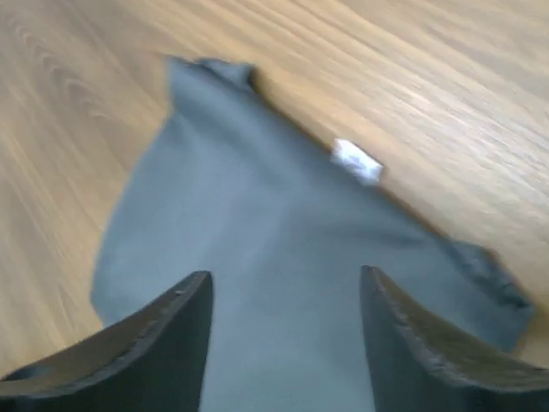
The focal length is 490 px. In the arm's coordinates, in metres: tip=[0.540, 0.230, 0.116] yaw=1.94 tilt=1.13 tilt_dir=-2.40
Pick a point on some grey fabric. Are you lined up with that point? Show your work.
Grey fabric: pixel (232, 194)
Spot straight below the gripper: (414, 277)
Offset right in the picture ≈ -0.101 m
Offset up in the picture ≈ 0.048 m
Picture right, in the arm's axes = (cos(yaw), sin(yaw)) = (cos(1.94), sin(1.94)) = (-0.361, 0.933)
Picture up, in the arm's axes = (-sin(yaw), cos(yaw)) = (-0.933, -0.361)
Move = offset right · picture right + offset up · picture up = -0.101 · (-0.361, 0.933) + 0.048 · (-0.933, -0.361) = (-0.008, -0.112) m
New position = tip + move = (0.540, 0.230) + (-0.008, -0.112) = (0.532, 0.118) m
Distance to move = √((-0.008)² + (-0.112)²) = 0.112 m
Lined up (within 0.02 m)? 0.112 ≥ 0.02, so no
